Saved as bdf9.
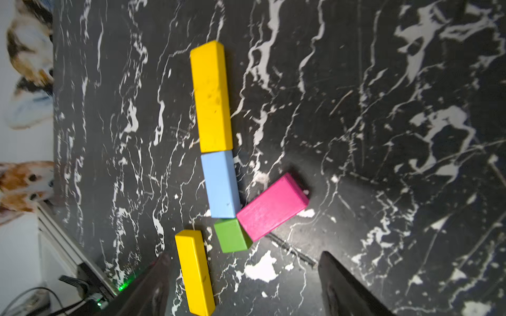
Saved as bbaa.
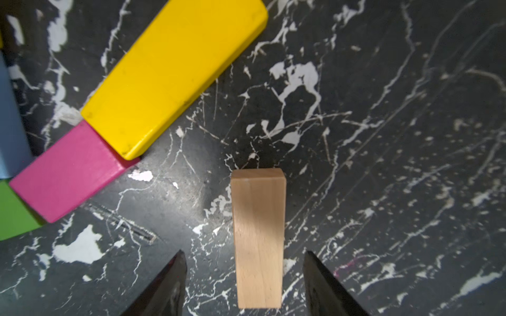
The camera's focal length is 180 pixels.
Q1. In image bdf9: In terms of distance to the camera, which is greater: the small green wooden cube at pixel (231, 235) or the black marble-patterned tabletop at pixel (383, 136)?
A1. The small green wooden cube.

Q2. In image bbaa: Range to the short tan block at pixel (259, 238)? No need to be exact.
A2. 10 centimetres.

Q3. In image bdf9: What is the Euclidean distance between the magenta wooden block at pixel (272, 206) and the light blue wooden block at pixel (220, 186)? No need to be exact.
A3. 5 centimetres.

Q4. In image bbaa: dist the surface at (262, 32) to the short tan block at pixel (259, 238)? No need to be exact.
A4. 10 centimetres.

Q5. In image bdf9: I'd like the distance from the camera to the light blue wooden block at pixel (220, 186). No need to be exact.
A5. 17 centimetres.

